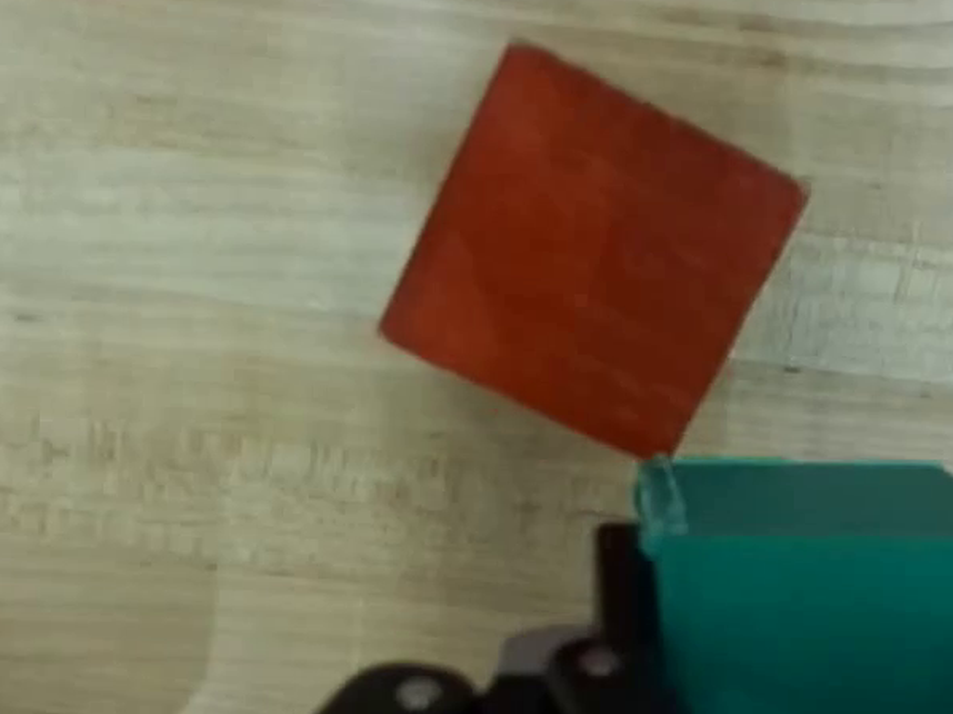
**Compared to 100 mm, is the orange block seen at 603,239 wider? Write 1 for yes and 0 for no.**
0

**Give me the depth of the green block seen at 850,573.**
140 mm

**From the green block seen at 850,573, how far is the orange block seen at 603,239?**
65 mm

